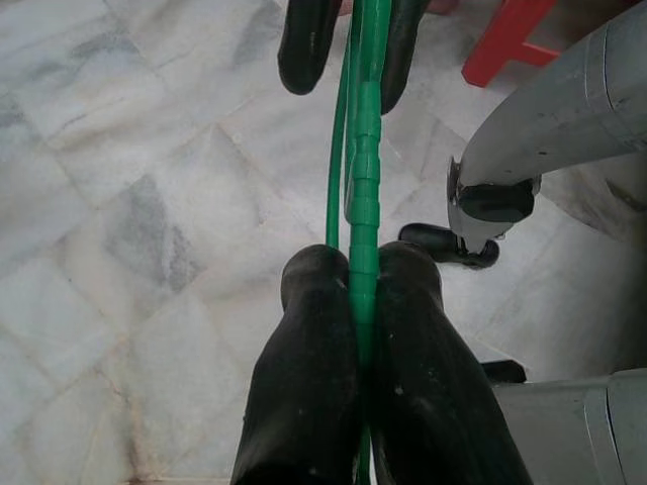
[request] Under 17 cm from the camera, the point at (548, 72)?
[reply] No
[request] How far is the point at (363, 143) located from the green bar near (366, 152)?
[reply] Approx. 0.2 cm
[request] Tell me which of the point at (27, 375) and the point at (561, 91) is more distant from the lens.
[reply] The point at (27, 375)
[request] How far is the green bar near (366, 152) from where the picture was taken?
[reply] Approx. 8.7 cm
[request] Is the point at (227, 430) nearer to the camera than the point at (579, 456), or the other way round?
[reply] The point at (579, 456)
[request] What depth would a depth sensor at the camera report for the point at (363, 143)?
[reply] Approx. 8.8 cm
[request] Based on this photo, what's the distance between the point at (227, 430) and the point at (579, 456)?
[reply] Approx. 61.5 cm
[request] How far from the camera would you say the point at (476, 224) is?
[reply] Approx. 53.6 cm
